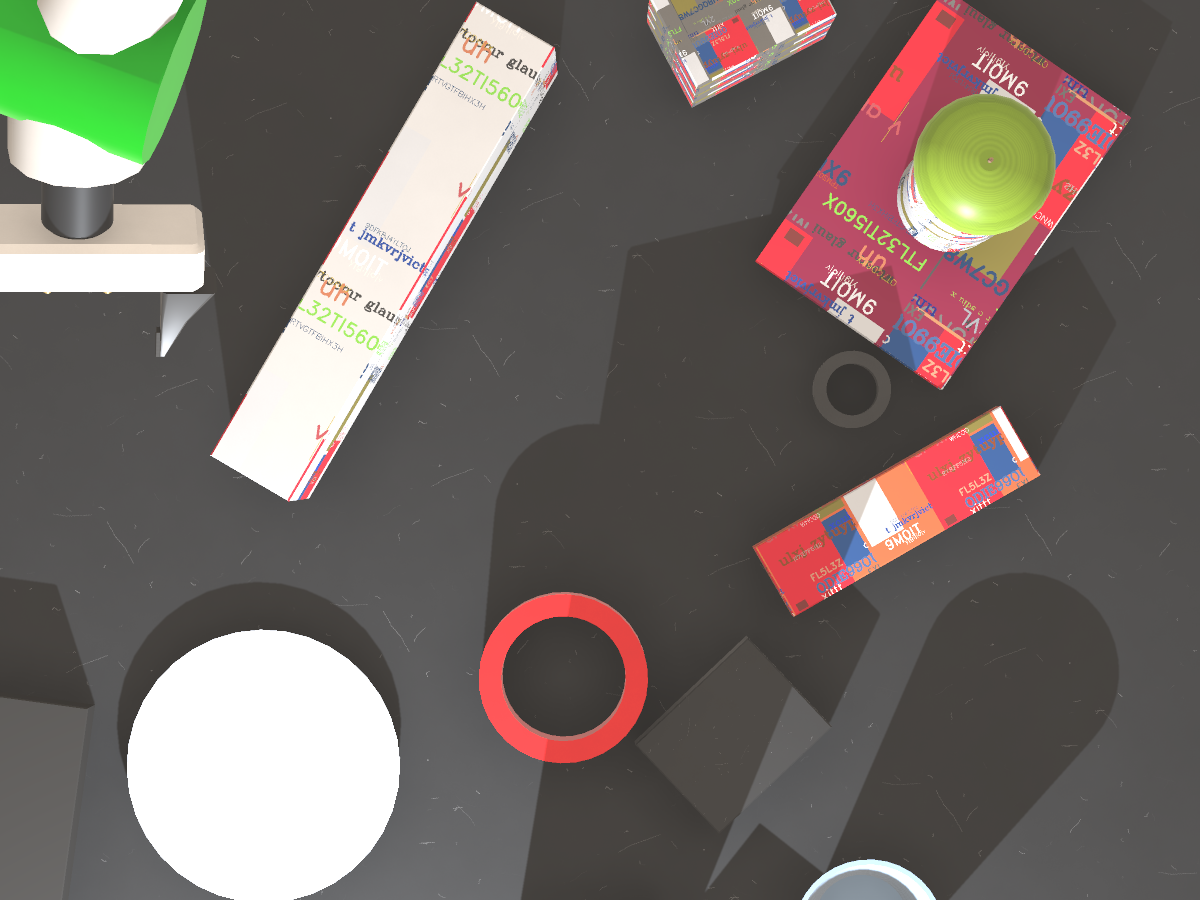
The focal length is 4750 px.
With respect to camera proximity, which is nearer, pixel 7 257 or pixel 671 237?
pixel 7 257

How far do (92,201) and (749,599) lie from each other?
20.31 inches

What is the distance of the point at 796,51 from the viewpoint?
9.591 feet

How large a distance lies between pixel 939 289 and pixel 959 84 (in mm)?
127

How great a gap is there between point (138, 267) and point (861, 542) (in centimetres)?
49.5

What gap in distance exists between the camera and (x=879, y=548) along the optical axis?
289.8cm

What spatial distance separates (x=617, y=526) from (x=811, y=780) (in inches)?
7.79

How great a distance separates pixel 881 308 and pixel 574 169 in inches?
8.22

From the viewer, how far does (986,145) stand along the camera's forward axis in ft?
8.535

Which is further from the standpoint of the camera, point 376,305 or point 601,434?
point 601,434

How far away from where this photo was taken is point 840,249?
2.918m

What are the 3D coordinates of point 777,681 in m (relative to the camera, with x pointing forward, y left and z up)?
(2.901, -0.108, -0.141)

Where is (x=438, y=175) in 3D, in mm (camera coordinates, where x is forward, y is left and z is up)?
(2746, 93, 159)

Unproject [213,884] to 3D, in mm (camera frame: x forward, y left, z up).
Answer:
(2923, 238, -267)

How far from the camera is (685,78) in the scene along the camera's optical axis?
284.5 centimetres

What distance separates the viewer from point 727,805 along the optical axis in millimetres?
2900

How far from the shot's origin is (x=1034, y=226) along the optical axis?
291.8cm

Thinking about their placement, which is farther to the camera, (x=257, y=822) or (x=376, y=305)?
(x=257, y=822)

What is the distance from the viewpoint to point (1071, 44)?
293.9 cm

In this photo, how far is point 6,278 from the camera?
2.689 metres

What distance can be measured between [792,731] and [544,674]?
0.525 ft
